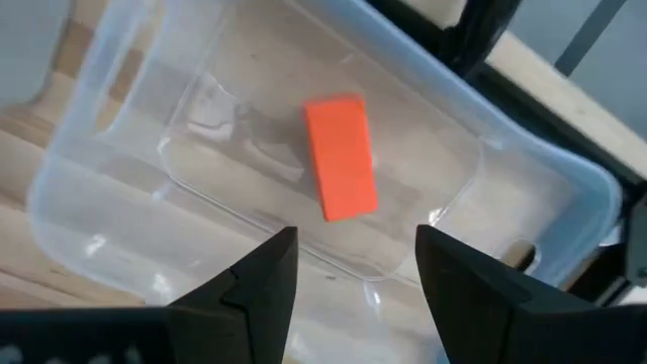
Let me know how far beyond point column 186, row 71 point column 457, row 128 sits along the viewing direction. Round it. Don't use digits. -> three centimetres
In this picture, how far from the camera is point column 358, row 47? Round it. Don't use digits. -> eighteen centimetres
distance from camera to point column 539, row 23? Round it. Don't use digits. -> eighteen centimetres
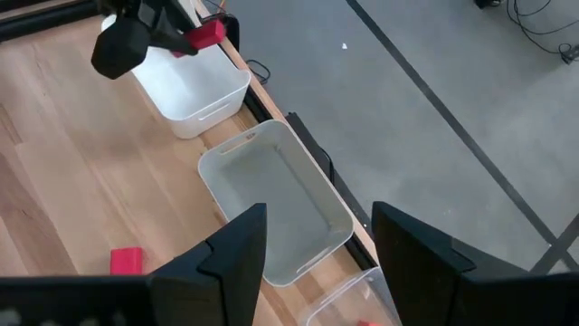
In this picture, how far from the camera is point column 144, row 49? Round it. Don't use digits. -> thirty-one centimetres
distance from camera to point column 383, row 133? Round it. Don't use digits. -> one hundred sixty-four centimetres
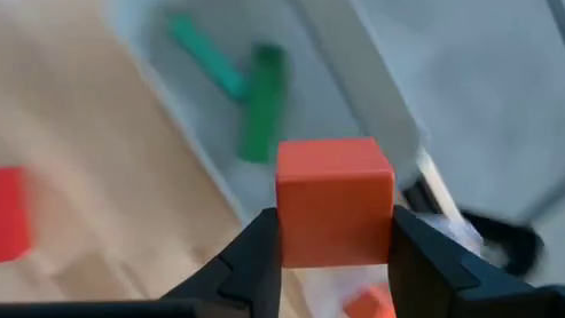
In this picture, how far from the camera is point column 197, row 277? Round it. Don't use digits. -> seven centimetres
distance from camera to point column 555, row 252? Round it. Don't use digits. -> one hundred thirty-six centimetres
